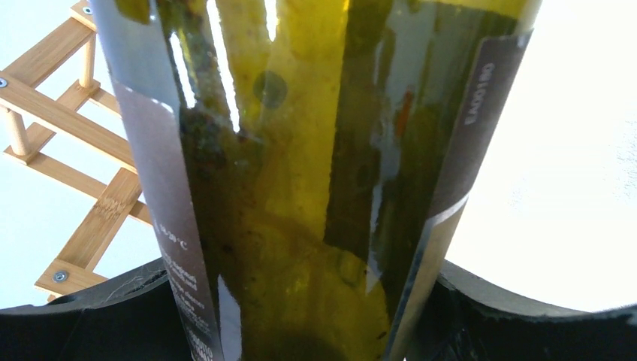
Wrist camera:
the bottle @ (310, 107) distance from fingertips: 106 mm
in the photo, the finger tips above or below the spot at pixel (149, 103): below
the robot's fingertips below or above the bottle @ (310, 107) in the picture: below
